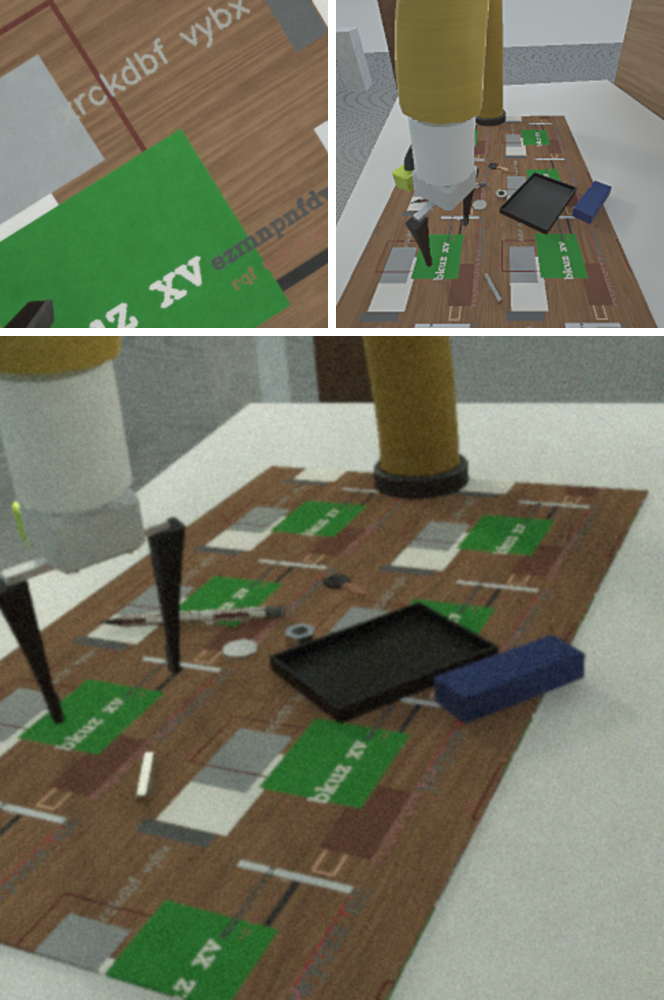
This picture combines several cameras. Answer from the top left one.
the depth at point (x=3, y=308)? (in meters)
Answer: Approximately 0.108 m.
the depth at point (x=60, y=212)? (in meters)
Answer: Approximately 0.107 m.
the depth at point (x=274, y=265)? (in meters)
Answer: Approximately 0.105 m.
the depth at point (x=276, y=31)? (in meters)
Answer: Approximately 0.104 m.
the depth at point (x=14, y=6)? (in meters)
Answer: Approximately 0.106 m.
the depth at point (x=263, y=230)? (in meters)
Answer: Approximately 0.105 m.
